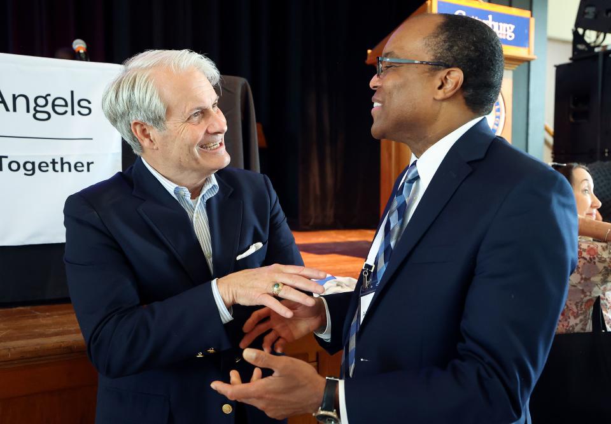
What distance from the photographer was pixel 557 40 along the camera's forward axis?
6.97 metres

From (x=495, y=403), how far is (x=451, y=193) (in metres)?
0.35

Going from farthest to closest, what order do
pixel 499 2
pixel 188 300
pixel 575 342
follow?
pixel 499 2
pixel 575 342
pixel 188 300

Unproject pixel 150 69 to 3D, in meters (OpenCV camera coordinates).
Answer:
(-0.37, -0.34, 1.19)

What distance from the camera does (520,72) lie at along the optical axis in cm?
480

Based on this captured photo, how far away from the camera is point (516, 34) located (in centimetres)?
318

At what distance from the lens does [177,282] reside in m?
1.14

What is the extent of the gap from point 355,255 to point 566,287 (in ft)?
8.76

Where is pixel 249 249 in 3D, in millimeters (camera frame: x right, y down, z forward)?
(-139, 93, 1236)

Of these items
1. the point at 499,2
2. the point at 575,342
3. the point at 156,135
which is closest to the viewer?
the point at 156,135

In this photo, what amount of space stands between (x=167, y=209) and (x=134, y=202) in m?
0.08

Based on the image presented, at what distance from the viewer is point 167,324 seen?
1018 mm

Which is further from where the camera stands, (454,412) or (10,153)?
(10,153)

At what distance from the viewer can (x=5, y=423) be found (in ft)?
4.75

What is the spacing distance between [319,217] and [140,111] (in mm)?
4768

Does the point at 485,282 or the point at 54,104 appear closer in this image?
the point at 485,282

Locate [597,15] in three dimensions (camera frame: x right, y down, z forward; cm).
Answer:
(276, -186, 474)

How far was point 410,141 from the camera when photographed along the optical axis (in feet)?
3.59

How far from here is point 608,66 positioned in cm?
454

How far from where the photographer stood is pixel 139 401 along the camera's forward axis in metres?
1.14

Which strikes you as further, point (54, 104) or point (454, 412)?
point (54, 104)

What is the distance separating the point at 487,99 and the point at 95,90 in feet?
4.59

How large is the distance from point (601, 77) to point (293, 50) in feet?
10.1
